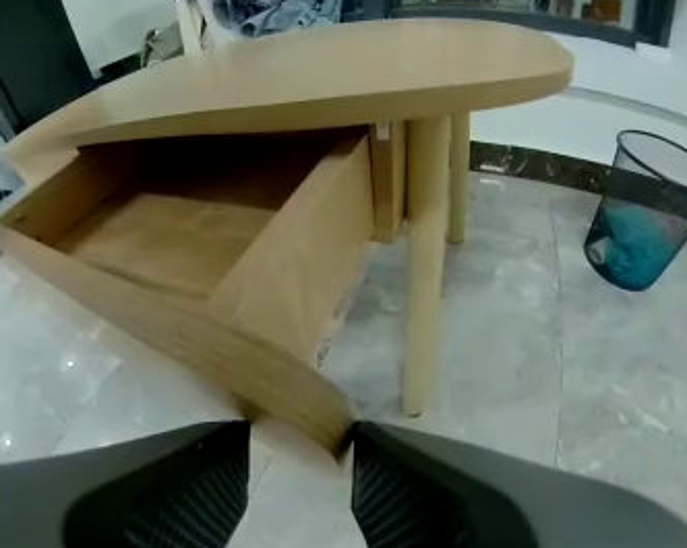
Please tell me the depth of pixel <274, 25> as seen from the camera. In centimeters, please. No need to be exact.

Depth: 78 centimeters.

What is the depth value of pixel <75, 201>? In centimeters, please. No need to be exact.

Somewhere near 27 centimeters.

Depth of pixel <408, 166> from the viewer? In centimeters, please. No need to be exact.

The camera is 23 centimeters from pixel <408, 166>.

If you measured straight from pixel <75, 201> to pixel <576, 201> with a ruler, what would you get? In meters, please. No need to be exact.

1.07 meters

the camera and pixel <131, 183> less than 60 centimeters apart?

yep

